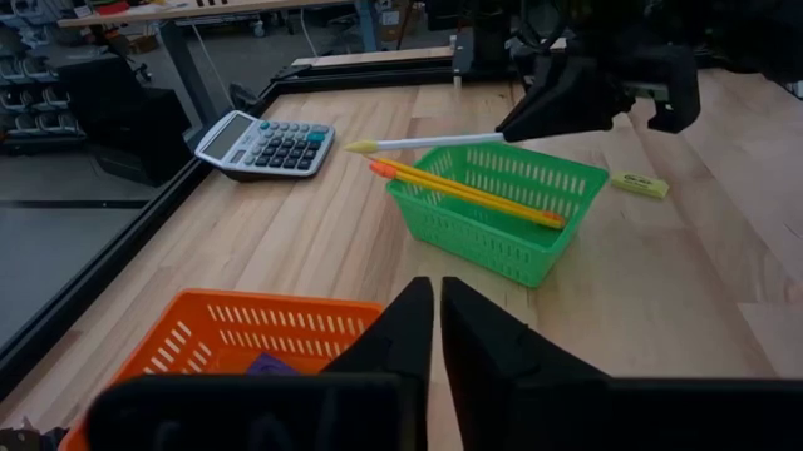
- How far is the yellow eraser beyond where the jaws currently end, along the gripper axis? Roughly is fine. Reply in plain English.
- About 280 mm along the axis.
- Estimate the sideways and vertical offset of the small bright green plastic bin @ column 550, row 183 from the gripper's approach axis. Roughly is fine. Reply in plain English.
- It's 115 mm right and 27 mm down.
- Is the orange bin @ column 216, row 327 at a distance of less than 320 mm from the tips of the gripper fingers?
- Yes.
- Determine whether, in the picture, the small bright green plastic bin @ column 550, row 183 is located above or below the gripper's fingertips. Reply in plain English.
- In the picture, the small bright green plastic bin @ column 550, row 183 is above the gripper's fingertips.
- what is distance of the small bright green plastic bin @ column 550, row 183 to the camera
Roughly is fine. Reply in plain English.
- About 350 mm from the camera.
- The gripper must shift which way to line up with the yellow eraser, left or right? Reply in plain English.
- Right, I think.
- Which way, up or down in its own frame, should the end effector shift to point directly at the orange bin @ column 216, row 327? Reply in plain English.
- You'd move down.
